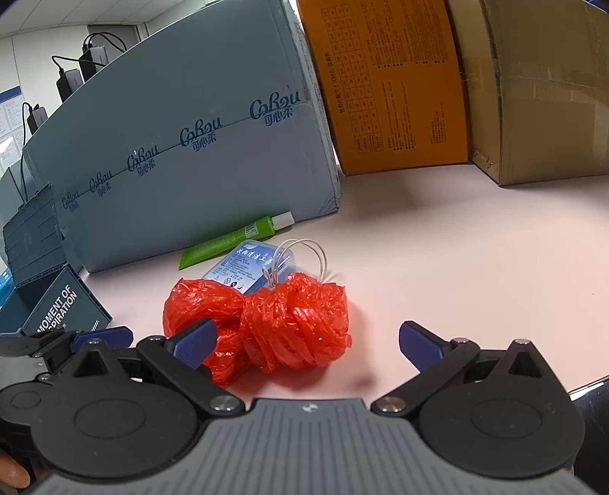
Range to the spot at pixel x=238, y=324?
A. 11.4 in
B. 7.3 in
B
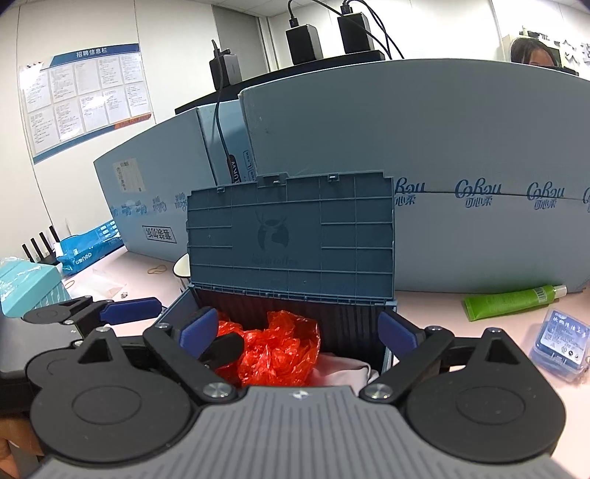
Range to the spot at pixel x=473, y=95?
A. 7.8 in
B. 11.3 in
A
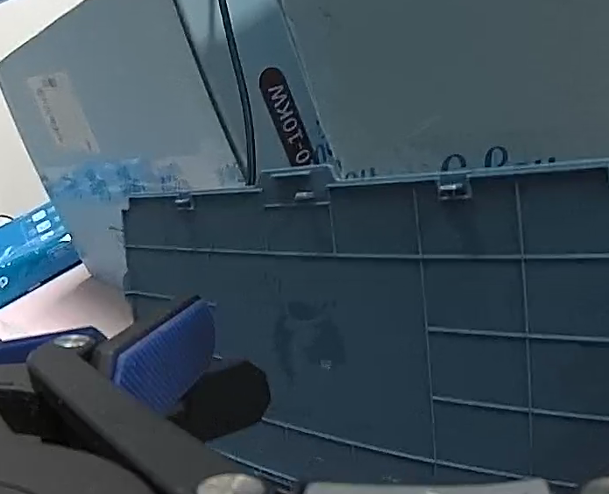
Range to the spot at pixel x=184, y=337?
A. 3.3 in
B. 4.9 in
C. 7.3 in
B
